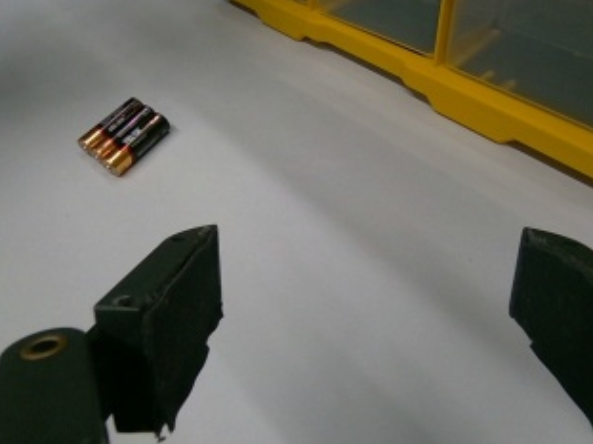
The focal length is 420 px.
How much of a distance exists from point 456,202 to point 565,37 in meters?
0.097

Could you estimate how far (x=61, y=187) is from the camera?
0.886ft

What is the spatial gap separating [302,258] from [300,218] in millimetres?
26

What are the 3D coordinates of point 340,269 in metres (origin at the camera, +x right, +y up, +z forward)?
(0.022, -0.024, 0.205)

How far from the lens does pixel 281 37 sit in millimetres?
351

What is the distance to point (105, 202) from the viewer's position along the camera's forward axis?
257 mm

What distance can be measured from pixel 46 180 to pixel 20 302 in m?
0.091

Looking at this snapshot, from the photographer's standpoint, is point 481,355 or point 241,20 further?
point 241,20

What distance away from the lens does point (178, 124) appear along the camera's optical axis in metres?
0.295

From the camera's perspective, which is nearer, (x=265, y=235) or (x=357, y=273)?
(x=357, y=273)

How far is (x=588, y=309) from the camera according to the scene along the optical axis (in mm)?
71

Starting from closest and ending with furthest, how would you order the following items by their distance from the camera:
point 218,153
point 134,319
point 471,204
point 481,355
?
1. point 134,319
2. point 481,355
3. point 471,204
4. point 218,153

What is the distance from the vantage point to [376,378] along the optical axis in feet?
0.560

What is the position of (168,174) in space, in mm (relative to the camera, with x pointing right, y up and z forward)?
(-79, 30, 264)

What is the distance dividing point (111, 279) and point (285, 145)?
12.7cm

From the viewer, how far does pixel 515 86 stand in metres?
0.229

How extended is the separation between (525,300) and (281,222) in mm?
152

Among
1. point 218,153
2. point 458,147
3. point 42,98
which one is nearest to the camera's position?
point 458,147

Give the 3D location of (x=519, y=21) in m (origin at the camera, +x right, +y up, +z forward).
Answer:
(0.117, 0.105, 0.208)

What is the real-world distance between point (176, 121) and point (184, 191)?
0.071 m

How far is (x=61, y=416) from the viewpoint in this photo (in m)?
0.051

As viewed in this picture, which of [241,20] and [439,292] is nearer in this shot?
[439,292]

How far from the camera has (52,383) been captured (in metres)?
0.057
